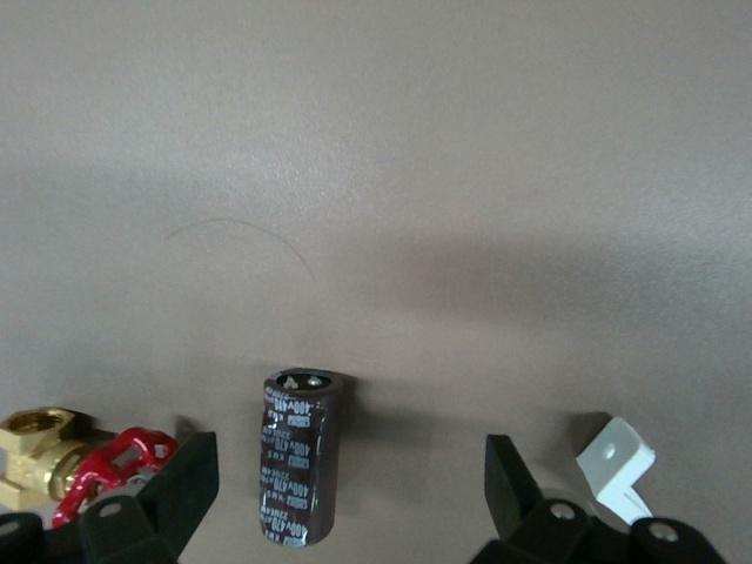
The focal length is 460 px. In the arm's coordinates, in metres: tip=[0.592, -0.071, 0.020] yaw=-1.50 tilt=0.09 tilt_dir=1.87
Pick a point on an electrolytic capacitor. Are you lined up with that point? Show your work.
Electrolytic capacitor: pixel (295, 457)
Where the gripper would land: (360, 427)
Gap right in the picture: about -0.021 m
Gap up in the picture: about 0.000 m
Picture right, in the arm's axes = (cos(yaw), sin(yaw)) = (cos(-1.50), sin(-1.50)) = (0.071, -0.997)
Picture up, in the arm's axes = (-sin(yaw), cos(yaw)) = (0.997, 0.071)
Move = gap right * picture right + gap up * picture up = -0.021 * (0.071, -0.997) + 0.000 * (0.997, 0.071) = (-0.001, 0.021) m
Target = tip + move = (0.592, -0.071) + (-0.001, 0.021) = (0.591, -0.050) m
Distance to move = sqrt((-0.001)^2 + 0.021^2) = 0.021 m
Lined up (within 0.02 m)? 0.021 >= 0.02, so no
